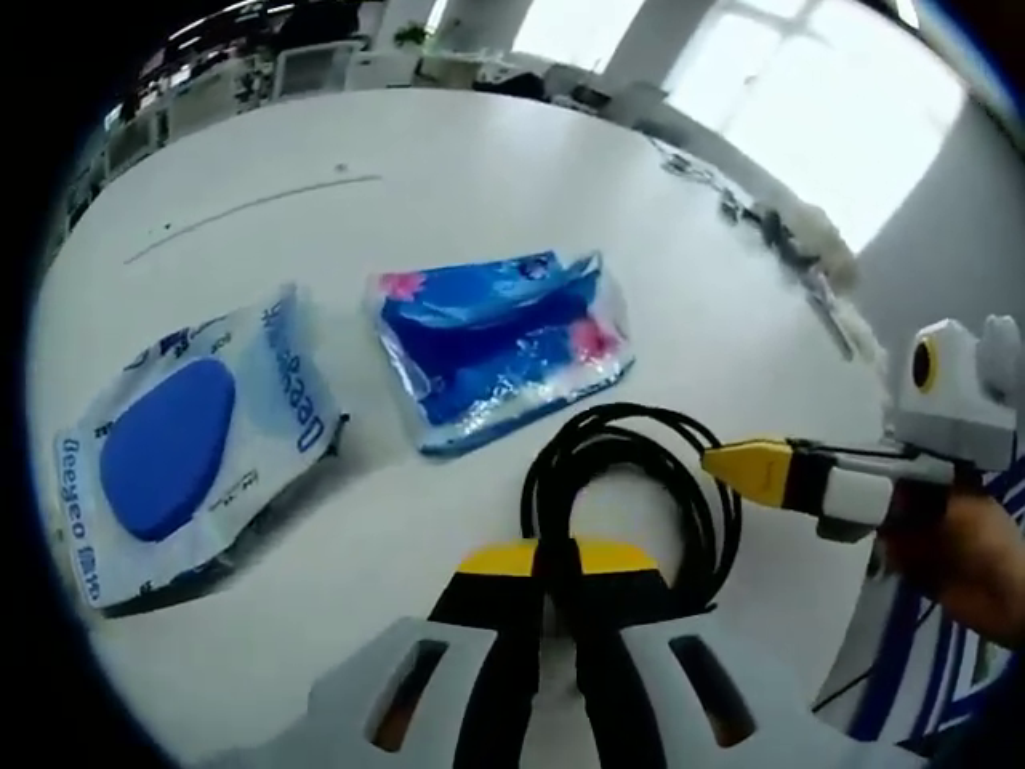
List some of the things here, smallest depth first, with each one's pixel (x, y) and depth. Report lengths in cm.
1. blue tissue pack: [478, 353], 16.0 cm
2. black coiled cable: [590, 444], 16.0 cm

